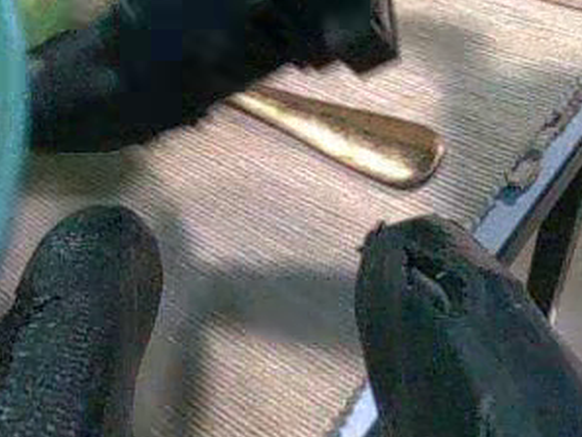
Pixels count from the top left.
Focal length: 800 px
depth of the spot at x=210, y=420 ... 172 mm
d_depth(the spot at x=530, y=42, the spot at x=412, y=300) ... 140 mm
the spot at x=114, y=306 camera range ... 73 mm
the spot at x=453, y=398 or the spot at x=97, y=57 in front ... the spot at x=453, y=398
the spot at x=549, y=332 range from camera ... 74 mm
